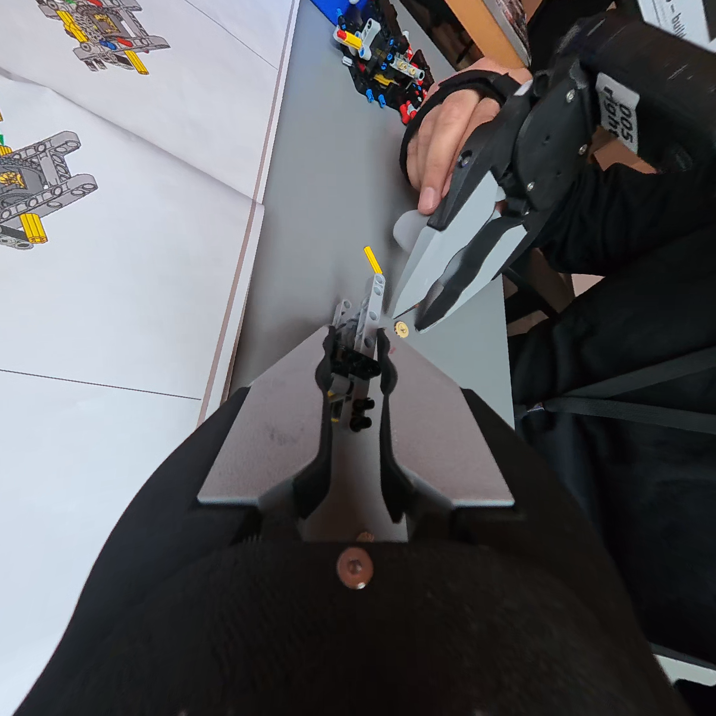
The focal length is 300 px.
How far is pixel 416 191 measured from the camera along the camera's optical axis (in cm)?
29.8

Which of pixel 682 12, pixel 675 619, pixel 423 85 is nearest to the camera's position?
pixel 675 619

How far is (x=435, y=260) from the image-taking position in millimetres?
190

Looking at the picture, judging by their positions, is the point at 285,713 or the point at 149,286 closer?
the point at 285,713

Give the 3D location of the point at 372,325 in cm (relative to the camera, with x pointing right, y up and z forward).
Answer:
(0.7, 1.6, 14.8)

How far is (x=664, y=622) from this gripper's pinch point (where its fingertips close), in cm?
36.0

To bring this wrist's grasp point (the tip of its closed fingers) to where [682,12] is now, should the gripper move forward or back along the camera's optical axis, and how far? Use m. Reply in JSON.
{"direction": "forward", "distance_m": 0.340}

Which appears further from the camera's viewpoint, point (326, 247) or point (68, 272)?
point (326, 247)

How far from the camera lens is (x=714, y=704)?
23.3 centimetres

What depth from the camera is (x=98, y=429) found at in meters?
0.110

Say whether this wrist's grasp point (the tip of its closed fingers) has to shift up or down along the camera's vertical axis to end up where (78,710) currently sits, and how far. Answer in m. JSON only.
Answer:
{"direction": "down", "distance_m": 0.058}

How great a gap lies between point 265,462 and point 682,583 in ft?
1.175

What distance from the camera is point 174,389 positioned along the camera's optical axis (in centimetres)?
12.5

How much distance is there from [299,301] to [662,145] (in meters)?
0.196

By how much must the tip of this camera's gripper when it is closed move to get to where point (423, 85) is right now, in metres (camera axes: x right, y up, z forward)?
(0.069, 0.269, 0.162)

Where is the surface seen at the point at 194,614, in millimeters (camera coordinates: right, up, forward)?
(-24, -38, 45)

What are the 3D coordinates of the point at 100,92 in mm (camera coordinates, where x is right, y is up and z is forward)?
(-123, 126, 143)

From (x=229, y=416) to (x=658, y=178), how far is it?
19.32 inches

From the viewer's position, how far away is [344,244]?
0.220 m

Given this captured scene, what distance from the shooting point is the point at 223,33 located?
0.654 ft

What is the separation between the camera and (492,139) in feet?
0.515

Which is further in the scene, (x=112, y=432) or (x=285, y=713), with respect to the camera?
(x=112, y=432)

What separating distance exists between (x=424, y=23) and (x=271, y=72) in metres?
0.403

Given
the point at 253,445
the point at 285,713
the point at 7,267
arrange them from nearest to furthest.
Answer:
the point at 285,713
the point at 253,445
the point at 7,267

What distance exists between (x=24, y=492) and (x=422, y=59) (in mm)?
449

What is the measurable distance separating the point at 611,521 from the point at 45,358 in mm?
409

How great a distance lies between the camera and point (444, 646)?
42 millimetres
